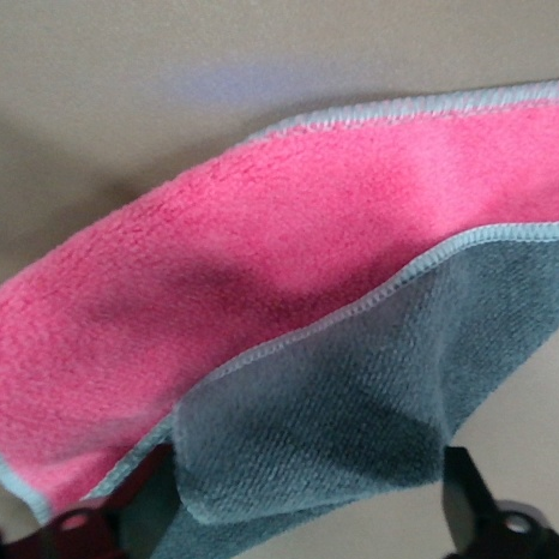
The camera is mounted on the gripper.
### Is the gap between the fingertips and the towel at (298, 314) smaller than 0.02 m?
nope

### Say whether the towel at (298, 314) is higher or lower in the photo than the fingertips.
higher

